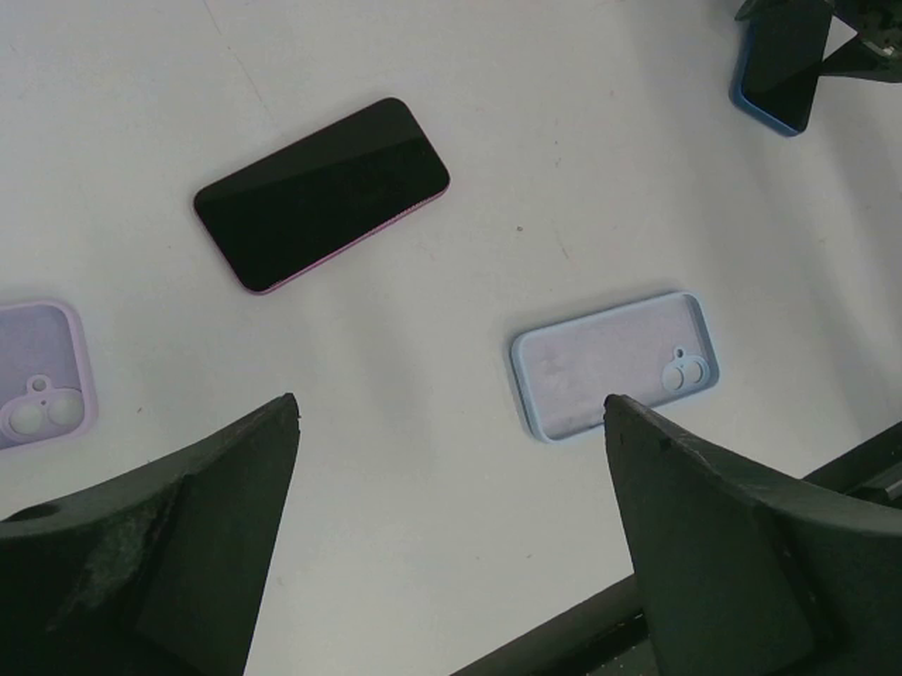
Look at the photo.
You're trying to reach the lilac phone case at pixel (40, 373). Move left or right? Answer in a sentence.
The lilac phone case at pixel (40, 373) lies to the gripper's left.
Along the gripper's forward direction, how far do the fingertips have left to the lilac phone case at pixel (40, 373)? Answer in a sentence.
Ignoring sideways offset, the lilac phone case at pixel (40, 373) is ahead of the fingertips along the gripper's pointing direction by 3.6 in.
